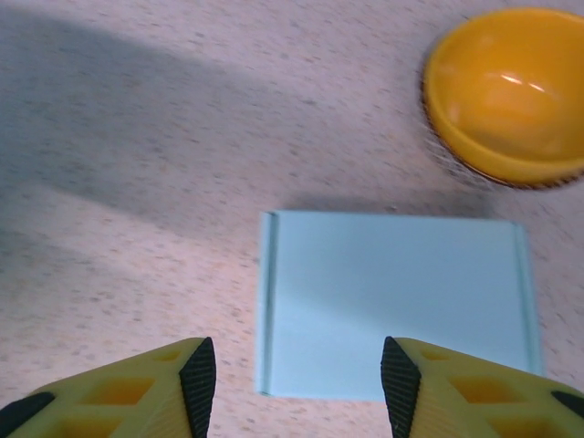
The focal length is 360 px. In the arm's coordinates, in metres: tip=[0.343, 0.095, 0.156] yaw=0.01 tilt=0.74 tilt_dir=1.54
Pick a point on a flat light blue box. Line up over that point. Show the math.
Flat light blue box: at (397, 302)
Spot straight below the gripper: (291, 340)
Offset right in the picture: about 0.058 m
Offset up in the picture: about 0.020 m
Picture right, in the arm's axes = (cos(yaw), sin(yaw)) = (cos(0.01), sin(0.01)) = (1.000, 0.010)
Picture up, in the arm's axes = (-sin(yaw), cos(yaw)) = (-0.010, 1.000)
Move = offset right * picture right + offset up * picture up = 0.058 * (1.000, 0.010) + 0.020 * (-0.010, 1.000) = (0.058, 0.021) m
Goal = tip + move = (0.343, 0.095) + (0.058, 0.021) = (0.401, 0.116) m
Length of the move = sqrt(0.058^2 + 0.021^2) = 0.062 m
Lined up to begin with (within 0.02 m)? 0.062 >= 0.02, so no
